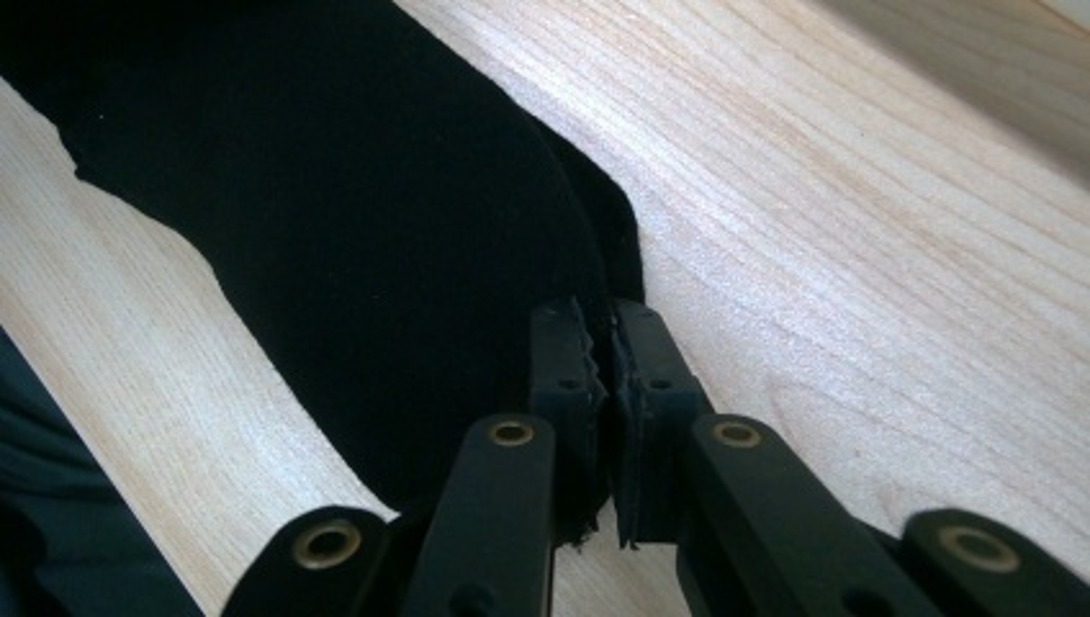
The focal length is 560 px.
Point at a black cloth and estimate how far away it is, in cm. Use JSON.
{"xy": [392, 212], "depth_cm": 12.1}
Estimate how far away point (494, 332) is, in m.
0.111
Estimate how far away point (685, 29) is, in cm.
12.8
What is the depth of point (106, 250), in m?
0.156
